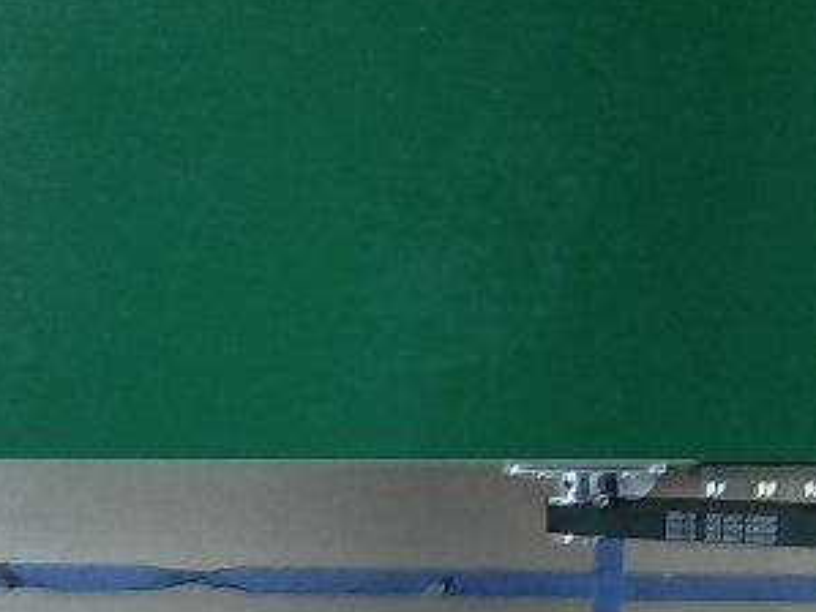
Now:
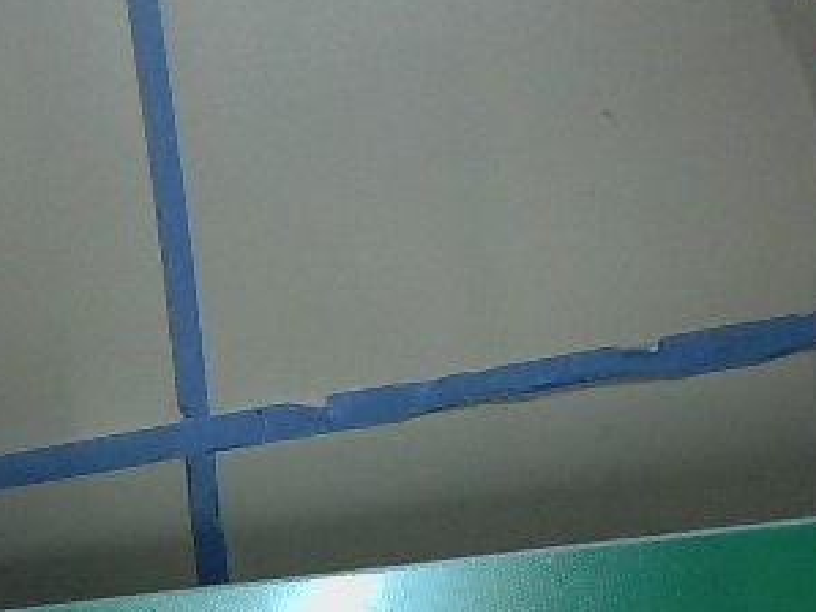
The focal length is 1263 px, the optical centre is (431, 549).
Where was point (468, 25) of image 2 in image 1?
out of view
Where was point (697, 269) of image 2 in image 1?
out of view
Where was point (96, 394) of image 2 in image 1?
out of view
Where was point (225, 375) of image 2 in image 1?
out of view
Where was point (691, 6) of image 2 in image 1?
out of view
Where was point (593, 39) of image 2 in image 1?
out of view
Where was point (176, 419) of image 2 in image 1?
out of view
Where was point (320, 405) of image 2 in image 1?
out of view
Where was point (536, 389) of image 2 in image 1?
out of view
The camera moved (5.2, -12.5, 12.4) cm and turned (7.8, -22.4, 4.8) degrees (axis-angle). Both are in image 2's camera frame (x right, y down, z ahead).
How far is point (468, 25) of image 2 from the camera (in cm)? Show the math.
In image 1: out of view, so can't triangulate
Estimated depth ≈ 31.9 cm
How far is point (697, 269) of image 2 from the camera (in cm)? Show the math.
In image 1: out of view, so can't triangulate
Estimated depth ≈ 29.9 cm
